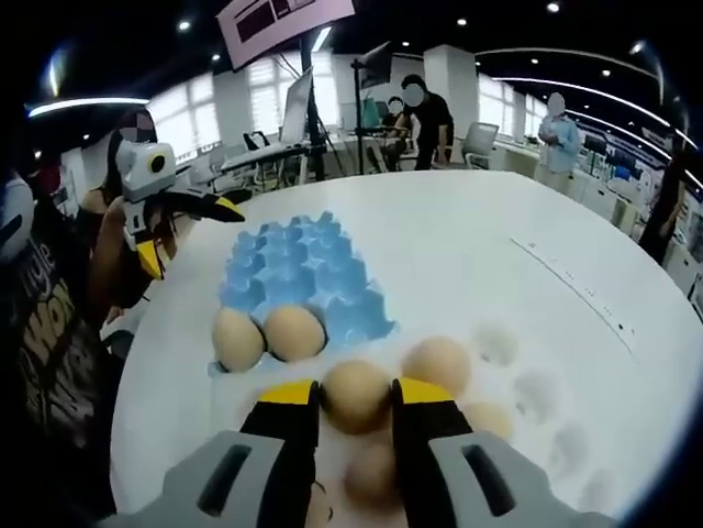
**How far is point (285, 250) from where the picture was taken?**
257mm

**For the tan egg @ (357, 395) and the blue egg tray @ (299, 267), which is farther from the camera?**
The blue egg tray

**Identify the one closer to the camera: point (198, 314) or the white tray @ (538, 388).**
The white tray @ (538, 388)

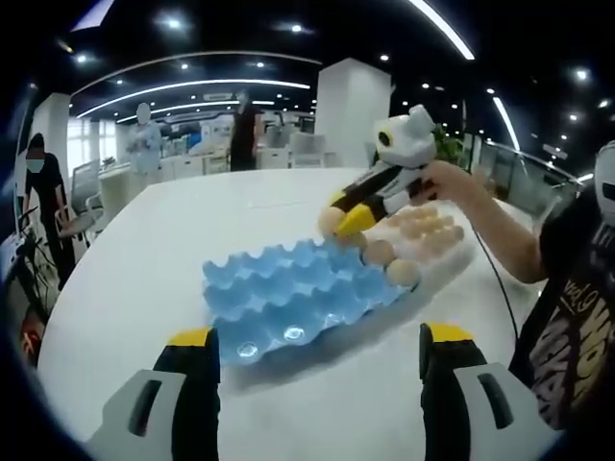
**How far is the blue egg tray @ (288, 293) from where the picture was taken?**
196mm

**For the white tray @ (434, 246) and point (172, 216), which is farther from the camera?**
Point (172, 216)

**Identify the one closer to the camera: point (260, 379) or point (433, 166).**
Point (260, 379)

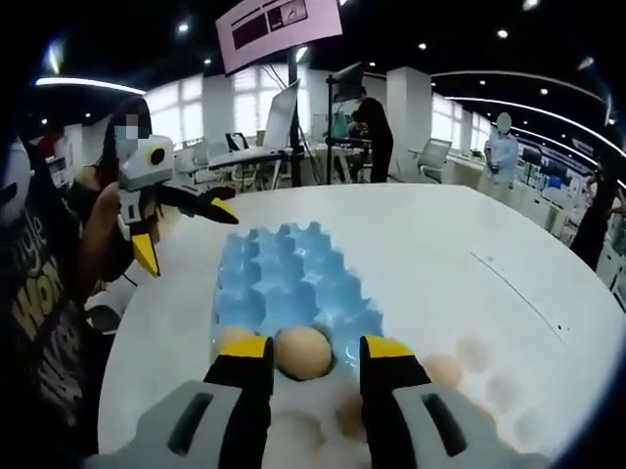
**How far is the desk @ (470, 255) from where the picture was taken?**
299mm

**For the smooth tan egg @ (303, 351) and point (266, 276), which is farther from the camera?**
Point (266, 276)

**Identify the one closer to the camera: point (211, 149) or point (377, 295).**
Point (377, 295)

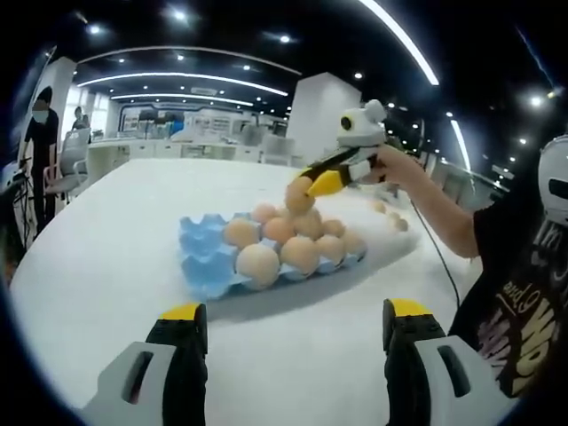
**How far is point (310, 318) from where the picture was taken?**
165mm

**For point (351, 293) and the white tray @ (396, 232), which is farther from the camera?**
The white tray @ (396, 232)

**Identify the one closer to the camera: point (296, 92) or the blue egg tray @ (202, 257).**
The blue egg tray @ (202, 257)

